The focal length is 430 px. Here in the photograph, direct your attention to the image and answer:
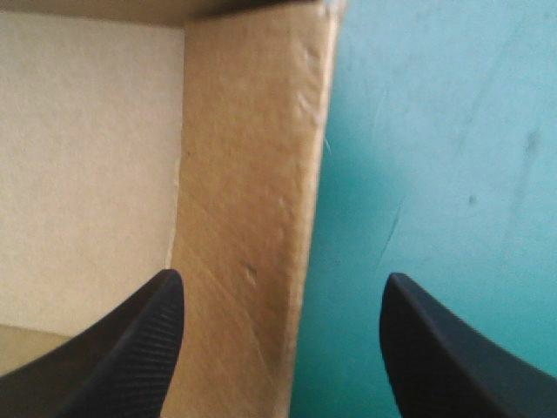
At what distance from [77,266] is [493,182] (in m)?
0.219

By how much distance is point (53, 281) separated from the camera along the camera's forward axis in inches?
9.50

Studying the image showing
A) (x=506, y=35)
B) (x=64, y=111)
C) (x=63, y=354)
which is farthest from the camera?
(x=64, y=111)

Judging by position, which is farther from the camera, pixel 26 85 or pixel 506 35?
pixel 26 85

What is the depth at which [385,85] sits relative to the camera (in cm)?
20.4

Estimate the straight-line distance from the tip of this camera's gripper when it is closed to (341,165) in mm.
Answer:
105

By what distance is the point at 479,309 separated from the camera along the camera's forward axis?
21.7 centimetres

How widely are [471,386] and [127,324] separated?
6.5 centimetres

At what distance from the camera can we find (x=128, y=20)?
21.1 centimetres

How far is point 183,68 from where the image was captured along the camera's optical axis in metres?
0.213

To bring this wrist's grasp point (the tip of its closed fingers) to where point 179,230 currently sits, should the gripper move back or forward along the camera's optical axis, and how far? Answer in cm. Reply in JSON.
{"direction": "forward", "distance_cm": 9.8}

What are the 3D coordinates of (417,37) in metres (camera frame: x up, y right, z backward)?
(0.069, 0.064, -0.199)

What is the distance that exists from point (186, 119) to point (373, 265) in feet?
0.388

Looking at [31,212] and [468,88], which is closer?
[468,88]

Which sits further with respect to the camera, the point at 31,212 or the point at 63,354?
the point at 31,212

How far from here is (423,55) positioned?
20.0 cm

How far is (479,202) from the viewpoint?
0.208 metres

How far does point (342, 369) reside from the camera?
231 millimetres

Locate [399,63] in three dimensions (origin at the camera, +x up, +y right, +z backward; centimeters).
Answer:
(5.9, 5.7, -20.2)

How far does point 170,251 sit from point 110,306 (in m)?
0.048

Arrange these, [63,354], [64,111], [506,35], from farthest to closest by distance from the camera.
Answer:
1. [64,111]
2. [506,35]
3. [63,354]

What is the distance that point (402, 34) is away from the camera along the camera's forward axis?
0.199 metres

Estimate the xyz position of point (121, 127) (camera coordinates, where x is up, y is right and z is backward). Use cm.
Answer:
(3.1, -8.0, -22.2)

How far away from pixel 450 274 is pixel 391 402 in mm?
77

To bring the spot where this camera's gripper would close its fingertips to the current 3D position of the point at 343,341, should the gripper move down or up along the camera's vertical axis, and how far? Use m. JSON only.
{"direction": "down", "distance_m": 0.049}

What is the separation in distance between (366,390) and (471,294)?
75 millimetres

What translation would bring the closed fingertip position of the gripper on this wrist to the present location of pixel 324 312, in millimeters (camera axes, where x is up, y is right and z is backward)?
(-33, 23, -104)
